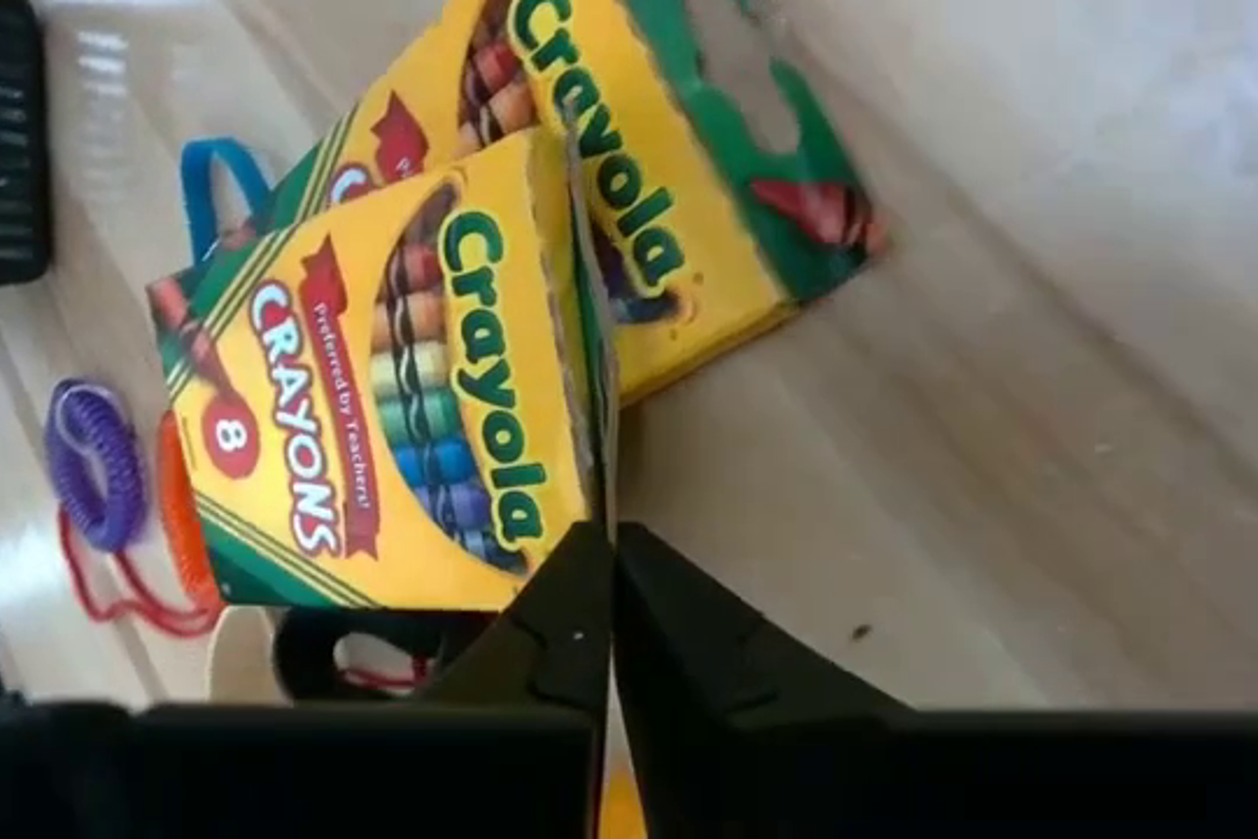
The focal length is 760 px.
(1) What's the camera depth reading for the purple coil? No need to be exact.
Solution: 23 cm
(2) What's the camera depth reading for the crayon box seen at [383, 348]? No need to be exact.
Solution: 13 cm
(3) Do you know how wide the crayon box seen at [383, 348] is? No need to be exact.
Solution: 7 cm
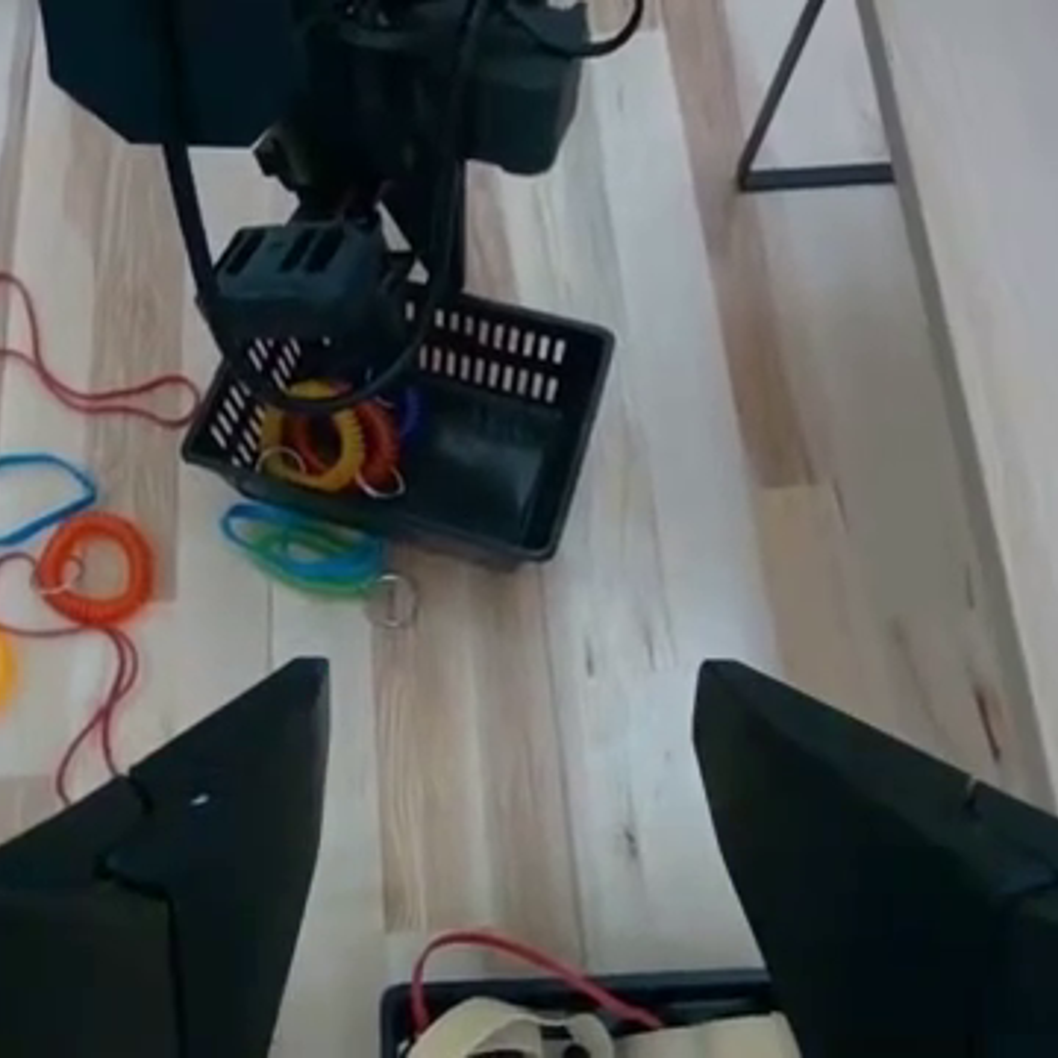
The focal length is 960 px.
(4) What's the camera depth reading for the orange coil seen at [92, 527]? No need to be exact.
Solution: 44 cm
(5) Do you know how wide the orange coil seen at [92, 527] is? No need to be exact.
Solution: 6 cm
